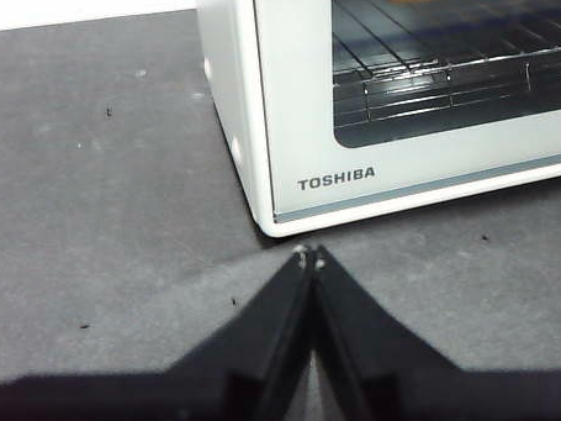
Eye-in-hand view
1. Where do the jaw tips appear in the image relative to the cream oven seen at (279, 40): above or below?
below
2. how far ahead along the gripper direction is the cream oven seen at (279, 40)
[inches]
~5.3 inches
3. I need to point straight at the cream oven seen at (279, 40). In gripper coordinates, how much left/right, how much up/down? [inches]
left by 0.6 inches / up by 1.3 inches
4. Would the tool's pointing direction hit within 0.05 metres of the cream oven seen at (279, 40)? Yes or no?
yes
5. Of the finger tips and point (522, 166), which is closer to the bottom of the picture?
the finger tips
